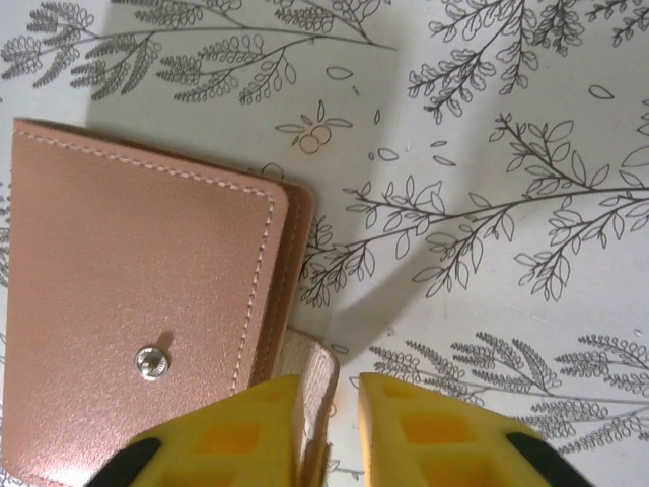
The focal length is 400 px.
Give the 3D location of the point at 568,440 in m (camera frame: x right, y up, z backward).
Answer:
(0.067, -0.055, -0.108)

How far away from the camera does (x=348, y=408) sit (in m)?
0.117

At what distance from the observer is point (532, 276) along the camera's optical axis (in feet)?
0.332

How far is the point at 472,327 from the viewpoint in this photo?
106mm

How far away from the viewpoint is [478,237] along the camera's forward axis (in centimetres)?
10.1

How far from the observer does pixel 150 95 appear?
0.108 metres

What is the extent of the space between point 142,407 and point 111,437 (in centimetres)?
1.6

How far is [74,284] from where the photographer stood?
9.8 cm

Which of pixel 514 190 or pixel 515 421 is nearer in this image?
pixel 515 421

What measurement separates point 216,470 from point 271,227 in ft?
0.157

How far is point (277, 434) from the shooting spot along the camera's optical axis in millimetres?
65

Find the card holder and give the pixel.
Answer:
(143, 294)

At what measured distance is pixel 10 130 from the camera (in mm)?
117

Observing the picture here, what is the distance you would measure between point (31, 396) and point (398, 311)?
0.104 metres

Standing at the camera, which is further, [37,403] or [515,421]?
[37,403]

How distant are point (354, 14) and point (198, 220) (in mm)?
62

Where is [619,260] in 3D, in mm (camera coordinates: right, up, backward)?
(72, -4, -97)
